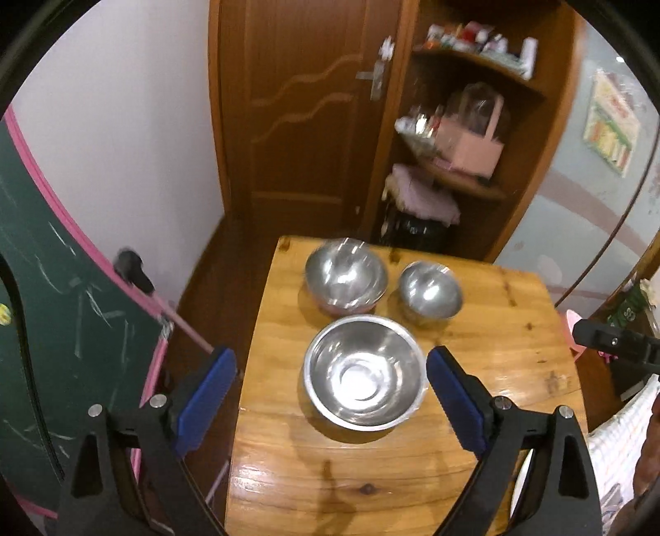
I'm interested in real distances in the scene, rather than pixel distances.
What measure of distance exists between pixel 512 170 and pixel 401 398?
80.8cm

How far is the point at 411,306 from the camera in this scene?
348 millimetres

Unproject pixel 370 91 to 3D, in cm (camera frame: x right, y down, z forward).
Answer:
(19.5, -87.3, 92.6)

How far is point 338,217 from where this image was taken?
1.524 m

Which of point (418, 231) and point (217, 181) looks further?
point (217, 181)

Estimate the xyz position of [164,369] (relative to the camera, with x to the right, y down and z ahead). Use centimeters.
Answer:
(-68.4, 37.3, 84.9)

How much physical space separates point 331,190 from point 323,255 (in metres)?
1.100

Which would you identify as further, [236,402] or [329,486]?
[236,402]

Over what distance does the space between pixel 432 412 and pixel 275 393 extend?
21.9cm

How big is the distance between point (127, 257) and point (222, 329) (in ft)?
2.518

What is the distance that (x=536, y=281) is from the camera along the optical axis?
0.495 meters

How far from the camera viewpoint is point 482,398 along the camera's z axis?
0.069 m

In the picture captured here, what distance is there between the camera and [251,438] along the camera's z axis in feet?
0.862

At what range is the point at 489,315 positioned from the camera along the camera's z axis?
0.414 metres

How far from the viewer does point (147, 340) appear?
40.6 cm

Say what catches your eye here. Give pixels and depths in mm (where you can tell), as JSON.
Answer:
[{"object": "big steel bowl", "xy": [365, 377], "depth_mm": 327}, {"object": "pink-bottomed bowl", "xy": [345, 274], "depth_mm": 392}, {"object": "small steel bowl", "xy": [430, 291], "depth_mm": 396}, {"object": "brown door", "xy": [297, 103], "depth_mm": 994}, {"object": "wall poster", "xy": [613, 124]}, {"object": "green chalkboard", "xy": [62, 297]}]

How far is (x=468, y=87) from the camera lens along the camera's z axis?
630mm

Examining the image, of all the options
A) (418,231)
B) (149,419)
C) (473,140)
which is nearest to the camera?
(149,419)
